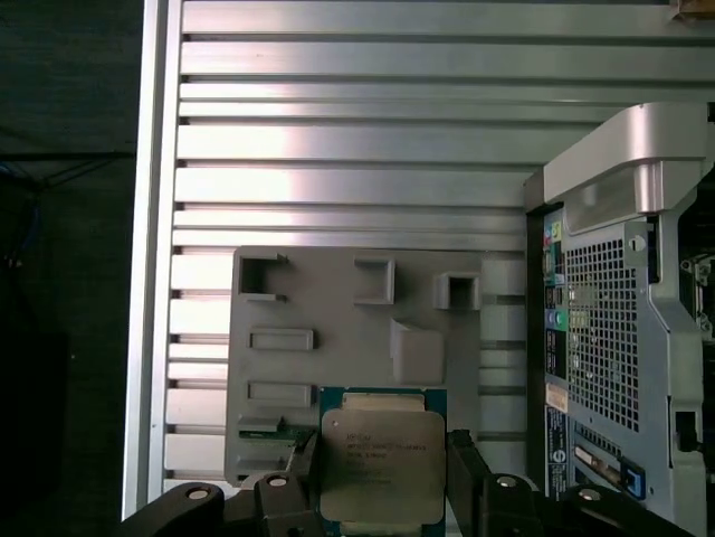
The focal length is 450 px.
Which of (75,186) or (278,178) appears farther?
(75,186)

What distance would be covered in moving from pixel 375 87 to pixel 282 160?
10.9 centimetres

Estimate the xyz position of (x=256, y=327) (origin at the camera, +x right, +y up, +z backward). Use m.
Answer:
(-0.085, -0.047, -0.383)

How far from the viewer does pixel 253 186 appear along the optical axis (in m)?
0.402

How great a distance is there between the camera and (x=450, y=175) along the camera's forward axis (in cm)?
39.9

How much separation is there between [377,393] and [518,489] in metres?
0.068

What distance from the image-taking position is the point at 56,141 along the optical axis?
1276 millimetres

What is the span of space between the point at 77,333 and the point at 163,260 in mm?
1041

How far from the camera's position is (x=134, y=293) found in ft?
1.304

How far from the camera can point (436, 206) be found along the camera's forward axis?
0.398m

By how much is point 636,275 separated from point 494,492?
0.642ft

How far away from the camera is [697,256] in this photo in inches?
14.50

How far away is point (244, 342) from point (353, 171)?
180mm

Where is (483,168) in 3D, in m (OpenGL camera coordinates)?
(0.116, 0.095, -0.401)

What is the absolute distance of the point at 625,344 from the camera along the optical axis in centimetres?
25.7

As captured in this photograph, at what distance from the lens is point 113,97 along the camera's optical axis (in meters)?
1.278

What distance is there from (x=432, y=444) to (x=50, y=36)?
166.1 centimetres

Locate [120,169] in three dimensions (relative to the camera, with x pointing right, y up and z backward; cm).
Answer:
(-67.1, 29.5, -125.6)

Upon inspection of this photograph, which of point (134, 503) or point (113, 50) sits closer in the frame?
point (134, 503)

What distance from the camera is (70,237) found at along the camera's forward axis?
4.094 ft

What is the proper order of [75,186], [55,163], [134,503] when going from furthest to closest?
[75,186], [55,163], [134,503]

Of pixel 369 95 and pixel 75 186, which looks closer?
pixel 369 95

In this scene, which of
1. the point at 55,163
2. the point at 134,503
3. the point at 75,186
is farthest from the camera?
the point at 75,186
